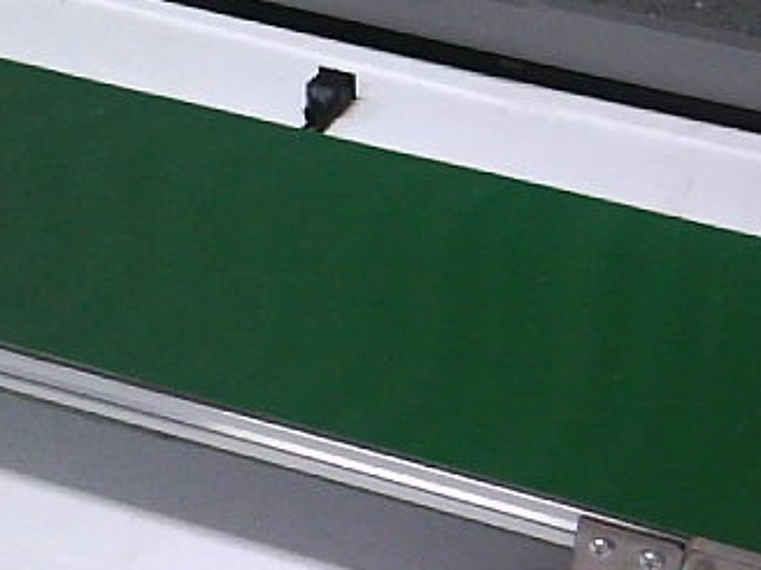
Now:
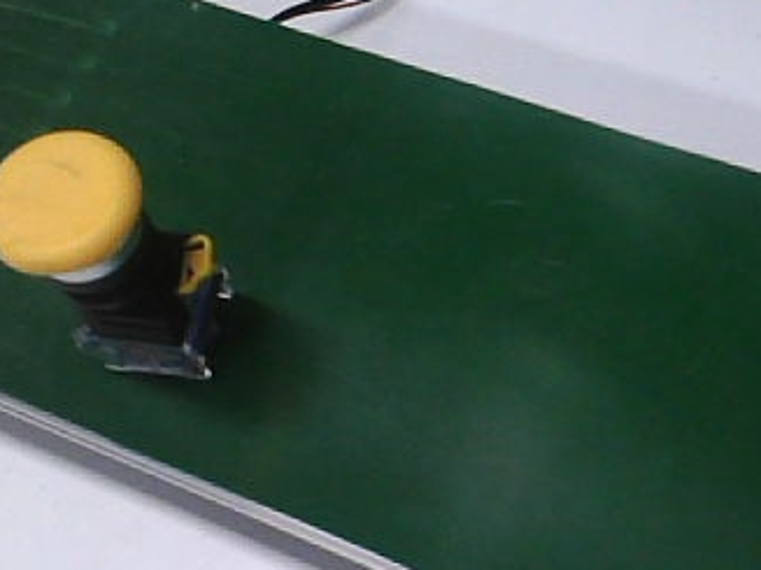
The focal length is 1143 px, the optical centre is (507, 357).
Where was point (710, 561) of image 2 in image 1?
[599, 429]
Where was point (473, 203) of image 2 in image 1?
[391, 215]
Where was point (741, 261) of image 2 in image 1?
[601, 249]
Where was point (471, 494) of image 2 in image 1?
[402, 392]
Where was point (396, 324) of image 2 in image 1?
[333, 288]
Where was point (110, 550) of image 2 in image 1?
[41, 533]
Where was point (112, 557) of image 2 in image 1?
[43, 539]
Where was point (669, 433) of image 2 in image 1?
[558, 351]
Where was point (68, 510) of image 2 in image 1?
[0, 505]
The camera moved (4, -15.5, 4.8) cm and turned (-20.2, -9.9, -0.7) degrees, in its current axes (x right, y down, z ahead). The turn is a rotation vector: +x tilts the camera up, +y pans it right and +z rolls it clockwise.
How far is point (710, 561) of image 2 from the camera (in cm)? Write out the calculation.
In image 1: (599, 429)
Lens distortion: small
With the camera's turn undone = (599, 429) rotated by (20.2, 9.9, 0.7) degrees = (815, 14)
Parallax in y = 14 - 561 = -547 px
Pixels from centre = 14 - 357 = -343 px
Depth = (focal length * move down - pixels from centre * move ahead) / parallax = (1143 * (-15.5) - (-343) * 4.8) / (-547) = (-17716.5 - (-1646.4)) / (-547) = -16070.1 / (-547) = 29.4 cm
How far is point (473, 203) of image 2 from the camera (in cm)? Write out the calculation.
In image 1: (391, 215)
Lens distortion: small
With the camera's turn undone = (391, 215) rotated by (20.2, 9.9, 0.7) degrees = (594, -233)
Parallax in y = -233 - 203 = -436 px
Pixels from centre = -233 - 357 = -590 px
Depth = (focal length * move down - pixels from centre * move ahead) / parallax = (1143 * (-15.5) - (-590) * 4.8) / (-436) = (-17716.5 - (-2832)) / (-436) = -14884.5 / (-436) = 34.1 cm
